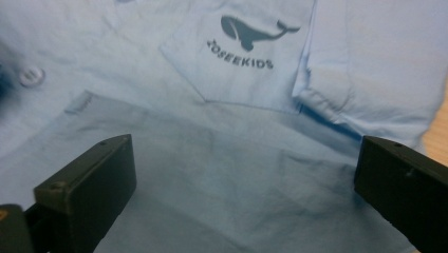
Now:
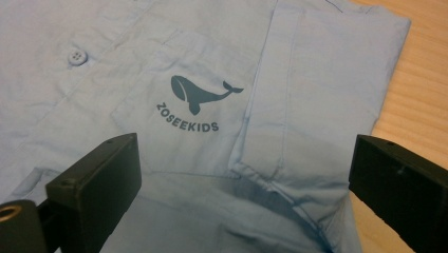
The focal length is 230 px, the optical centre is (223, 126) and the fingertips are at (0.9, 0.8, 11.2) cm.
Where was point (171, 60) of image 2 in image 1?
[221, 1]
